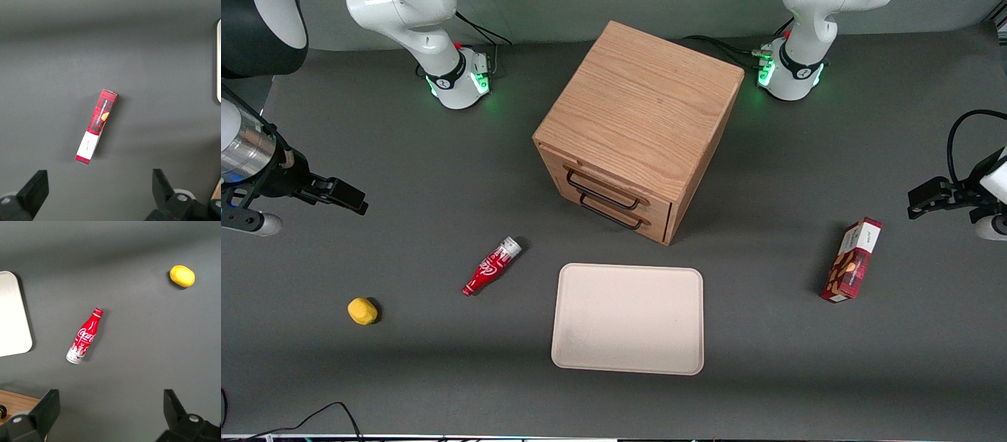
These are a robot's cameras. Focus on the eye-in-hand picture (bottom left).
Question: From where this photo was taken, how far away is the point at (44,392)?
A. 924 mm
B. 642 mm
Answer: B

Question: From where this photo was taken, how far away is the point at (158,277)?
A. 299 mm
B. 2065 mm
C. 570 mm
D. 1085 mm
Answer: C

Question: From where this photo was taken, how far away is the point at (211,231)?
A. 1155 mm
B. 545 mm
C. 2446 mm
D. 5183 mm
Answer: B

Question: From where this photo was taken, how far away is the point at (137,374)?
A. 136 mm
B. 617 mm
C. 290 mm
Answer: B

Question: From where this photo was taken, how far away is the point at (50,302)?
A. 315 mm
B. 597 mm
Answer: B

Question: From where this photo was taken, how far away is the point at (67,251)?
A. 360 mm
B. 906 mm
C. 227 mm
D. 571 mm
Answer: D

